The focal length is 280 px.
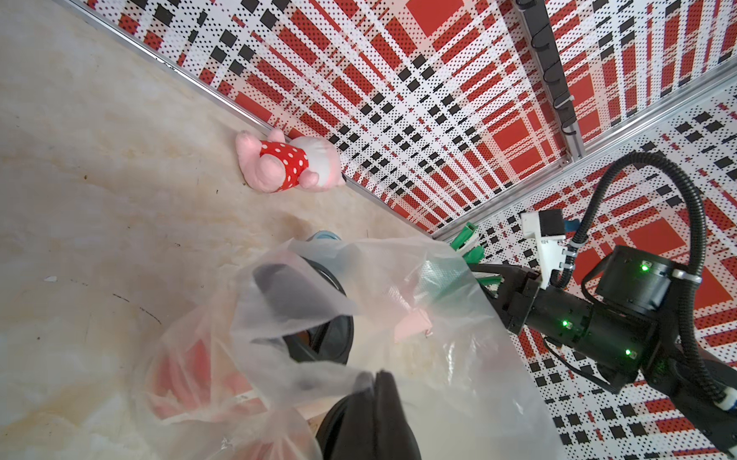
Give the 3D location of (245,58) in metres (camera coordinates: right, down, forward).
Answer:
(-0.209, -0.274, 0.482)

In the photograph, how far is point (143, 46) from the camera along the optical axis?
0.430 meters

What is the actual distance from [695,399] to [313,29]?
628 mm

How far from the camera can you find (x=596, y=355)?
0.306m

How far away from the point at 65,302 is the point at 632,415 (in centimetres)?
88.8

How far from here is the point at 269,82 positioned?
1.716 feet

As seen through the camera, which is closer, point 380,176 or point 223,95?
point 223,95

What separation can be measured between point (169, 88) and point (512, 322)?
0.542 meters

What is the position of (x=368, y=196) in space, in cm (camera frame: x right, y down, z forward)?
(0.2, -8.3, 73.8)

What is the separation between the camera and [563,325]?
31.3 cm

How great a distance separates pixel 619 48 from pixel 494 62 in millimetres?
245

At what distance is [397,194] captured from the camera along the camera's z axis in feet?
2.677

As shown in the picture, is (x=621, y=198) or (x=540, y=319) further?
(x=621, y=198)

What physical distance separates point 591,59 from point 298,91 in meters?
0.576

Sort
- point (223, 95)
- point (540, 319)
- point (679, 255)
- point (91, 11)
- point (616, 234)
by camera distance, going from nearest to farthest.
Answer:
1. point (540, 319)
2. point (91, 11)
3. point (223, 95)
4. point (679, 255)
5. point (616, 234)

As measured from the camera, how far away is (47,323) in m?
0.219

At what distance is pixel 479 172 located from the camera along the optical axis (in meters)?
0.779

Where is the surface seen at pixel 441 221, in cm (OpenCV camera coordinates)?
(24.5, -2.7, 93.7)

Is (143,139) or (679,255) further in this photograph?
(679,255)

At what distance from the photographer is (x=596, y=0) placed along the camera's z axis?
464mm

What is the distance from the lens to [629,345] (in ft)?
0.952

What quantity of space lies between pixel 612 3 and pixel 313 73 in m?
0.528

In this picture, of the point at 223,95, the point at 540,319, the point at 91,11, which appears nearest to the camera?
the point at 540,319
